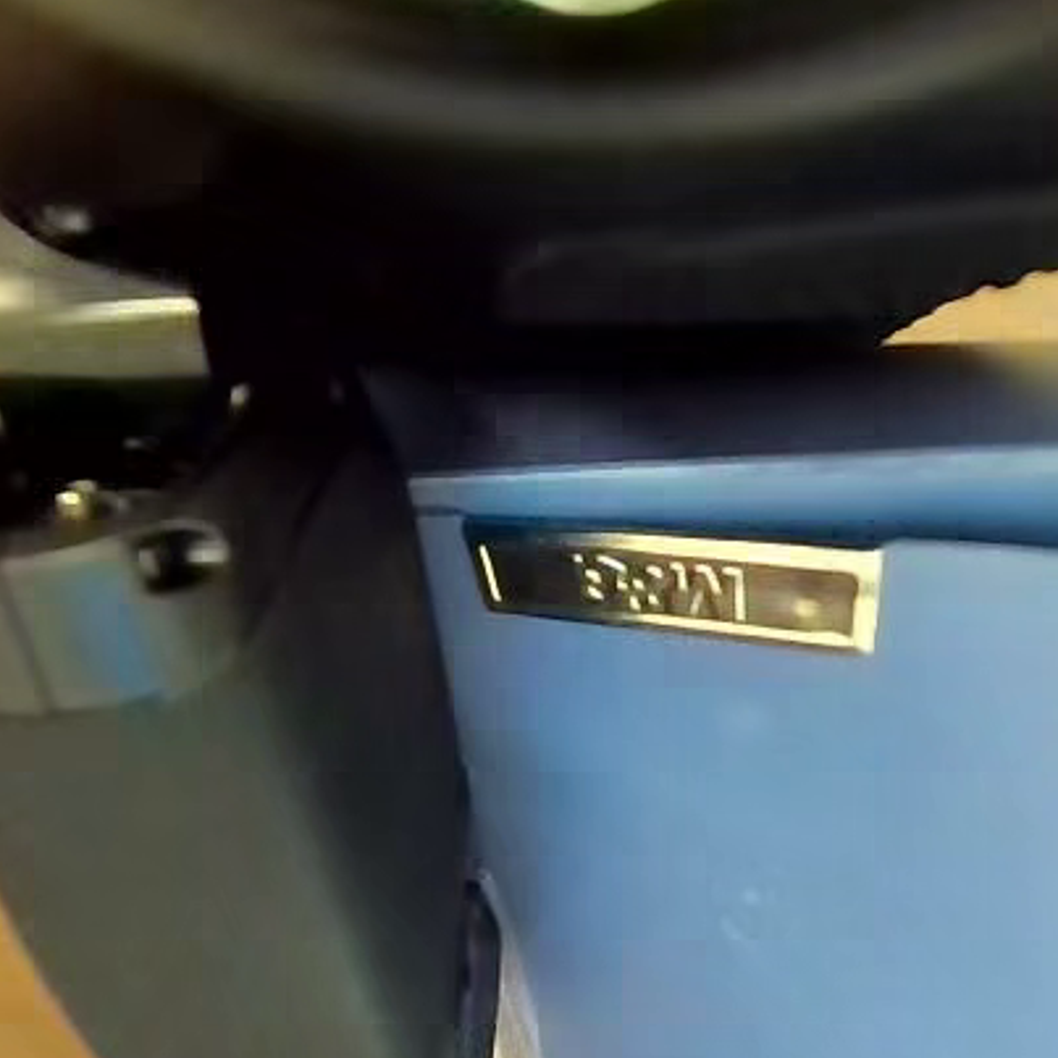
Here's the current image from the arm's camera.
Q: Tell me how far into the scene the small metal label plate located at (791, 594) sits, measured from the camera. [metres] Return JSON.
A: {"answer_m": 0.065}
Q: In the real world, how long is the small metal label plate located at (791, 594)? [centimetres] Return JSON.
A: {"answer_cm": 3.4}
